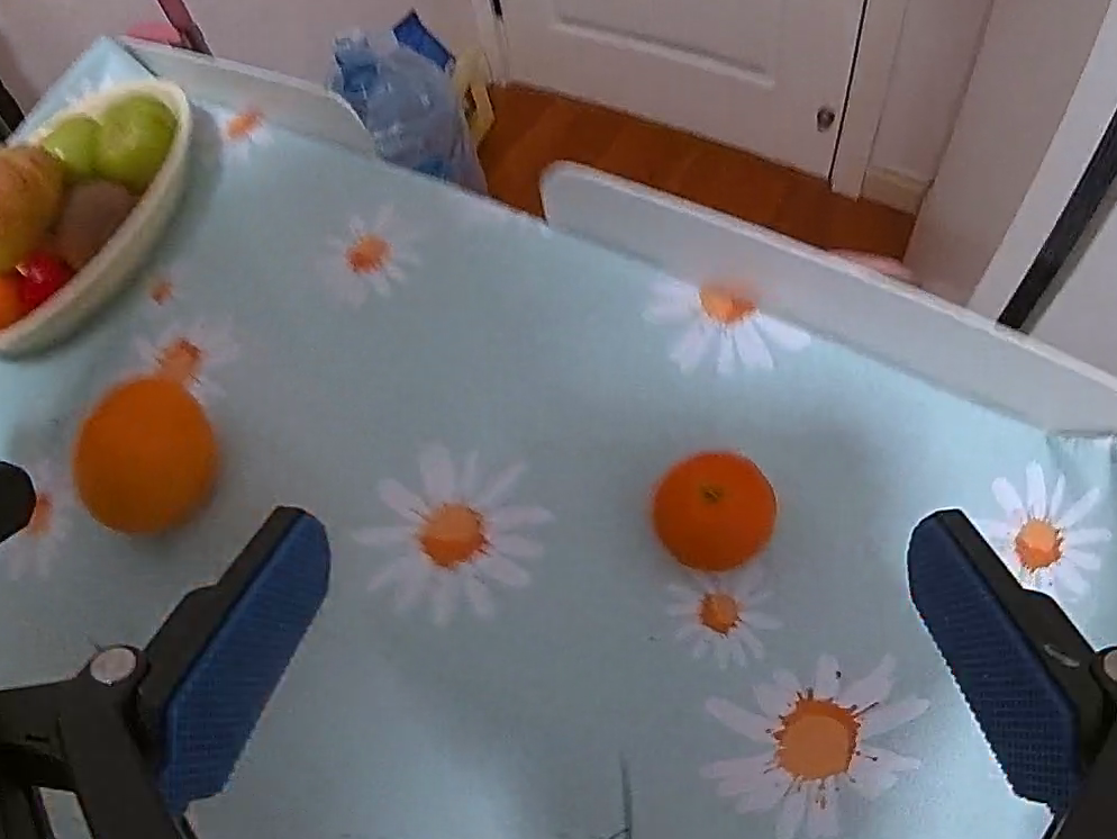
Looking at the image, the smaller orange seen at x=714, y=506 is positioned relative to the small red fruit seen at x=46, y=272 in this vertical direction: down.
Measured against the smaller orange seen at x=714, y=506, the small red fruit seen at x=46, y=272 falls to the left in the image.
